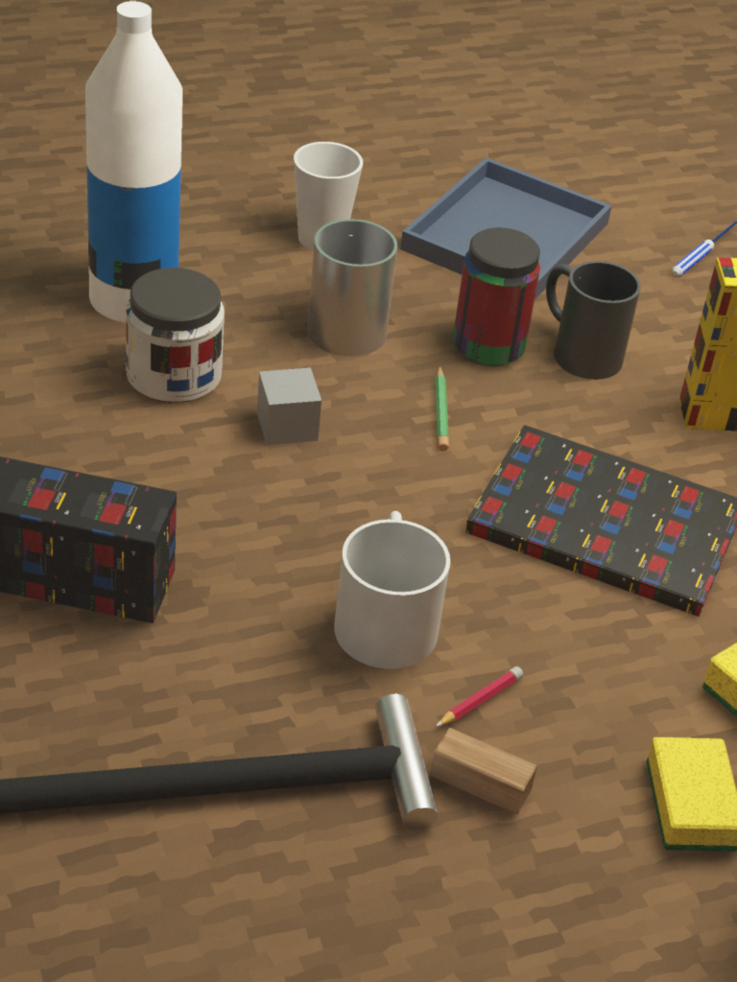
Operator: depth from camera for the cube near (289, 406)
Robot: About 1.58 m
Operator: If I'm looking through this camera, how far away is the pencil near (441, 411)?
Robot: About 1.65 m
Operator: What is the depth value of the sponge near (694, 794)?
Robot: About 1.31 m
